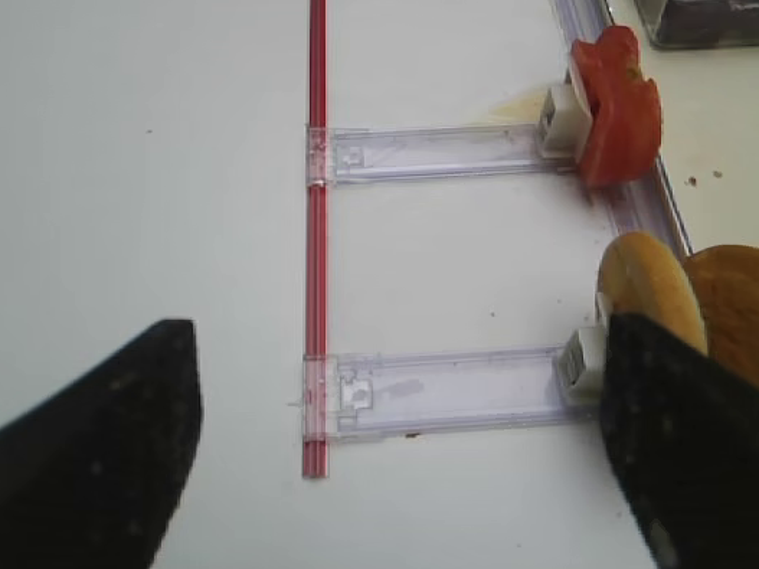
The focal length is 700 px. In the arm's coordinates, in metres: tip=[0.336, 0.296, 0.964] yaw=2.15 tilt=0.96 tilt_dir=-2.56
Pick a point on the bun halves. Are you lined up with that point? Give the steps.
Bun halves: pixel (720, 321)
Going straight down, the gripper lands at: (399, 547)
Gap right in the picture ≈ 0.130 m
Gap up in the picture ≈ 0.074 m
Picture right, in the arm's axes = (cos(yaw), sin(yaw)) = (cos(2.15), sin(2.15)) = (-0.547, 0.837)
Picture up, in the arm's axes = (-sin(yaw), cos(yaw)) = (-0.837, -0.547)
Move = gap right × picture right + gap up × picture up = 0.130 × (-0.547, 0.837) + 0.074 × (-0.837, -0.547) = (-0.133, 0.068) m
Target = tip + move = (0.336, 0.296) + (-0.133, 0.068) = (0.203, 0.364) m
Length of the move = √((-0.133)² + 0.068²) = 0.149 m
Lined up (within 0.02 m)? 0.149 ≥ 0.02, so no
